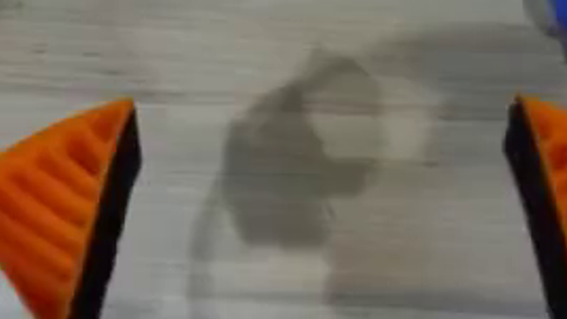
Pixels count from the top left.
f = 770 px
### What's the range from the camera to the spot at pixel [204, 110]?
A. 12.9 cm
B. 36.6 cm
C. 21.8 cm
B

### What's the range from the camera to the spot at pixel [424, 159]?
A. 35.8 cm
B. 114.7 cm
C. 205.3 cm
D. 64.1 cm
A

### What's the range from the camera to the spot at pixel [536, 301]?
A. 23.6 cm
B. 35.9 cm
B

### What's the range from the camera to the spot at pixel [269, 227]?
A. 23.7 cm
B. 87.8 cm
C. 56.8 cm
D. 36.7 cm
D

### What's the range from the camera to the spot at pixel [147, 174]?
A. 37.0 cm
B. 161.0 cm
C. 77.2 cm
A

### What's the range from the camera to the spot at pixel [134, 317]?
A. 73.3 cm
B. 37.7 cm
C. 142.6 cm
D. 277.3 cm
B

